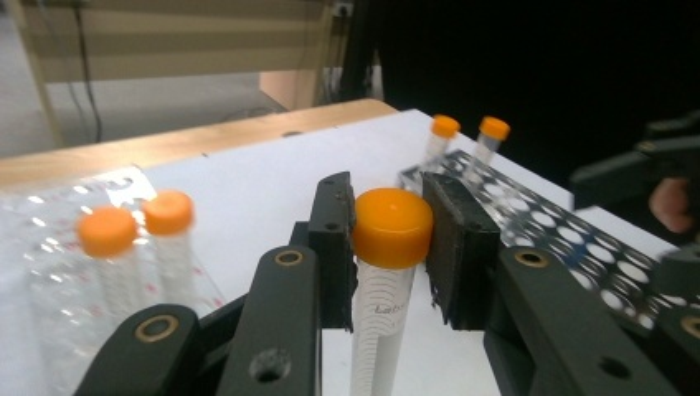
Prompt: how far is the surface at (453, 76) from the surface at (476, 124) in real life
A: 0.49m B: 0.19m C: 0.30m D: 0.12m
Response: B

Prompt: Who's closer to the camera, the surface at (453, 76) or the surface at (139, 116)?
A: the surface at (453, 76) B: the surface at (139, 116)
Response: A

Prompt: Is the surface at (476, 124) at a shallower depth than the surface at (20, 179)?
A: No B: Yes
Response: A

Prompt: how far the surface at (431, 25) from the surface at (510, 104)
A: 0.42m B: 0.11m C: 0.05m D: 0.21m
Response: A

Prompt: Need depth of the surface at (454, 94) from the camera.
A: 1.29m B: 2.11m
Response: A

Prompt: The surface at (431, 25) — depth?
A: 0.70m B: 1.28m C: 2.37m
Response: B

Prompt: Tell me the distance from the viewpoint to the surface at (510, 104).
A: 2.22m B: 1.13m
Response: B

